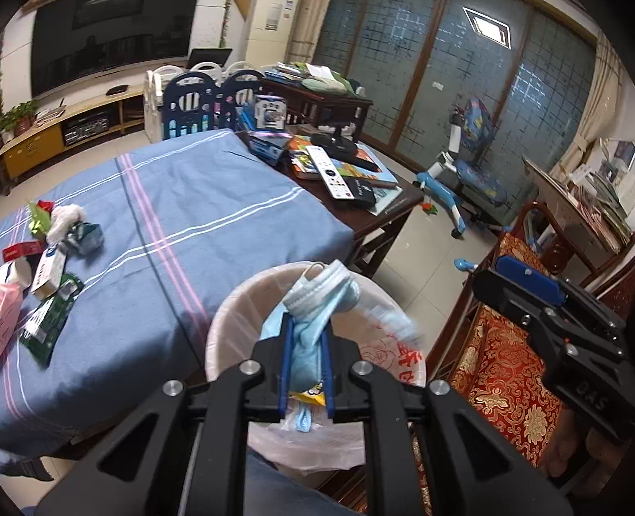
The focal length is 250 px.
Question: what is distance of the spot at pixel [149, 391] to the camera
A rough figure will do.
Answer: 264 mm.

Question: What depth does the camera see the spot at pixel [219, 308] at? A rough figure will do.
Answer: 291 mm.

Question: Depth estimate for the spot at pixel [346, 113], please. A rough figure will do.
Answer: 1359 mm.

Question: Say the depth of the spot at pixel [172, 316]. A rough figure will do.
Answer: 269 mm.

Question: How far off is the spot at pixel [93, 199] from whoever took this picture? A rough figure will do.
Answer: 361 mm.

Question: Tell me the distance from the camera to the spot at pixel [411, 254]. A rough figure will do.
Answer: 1264 mm.

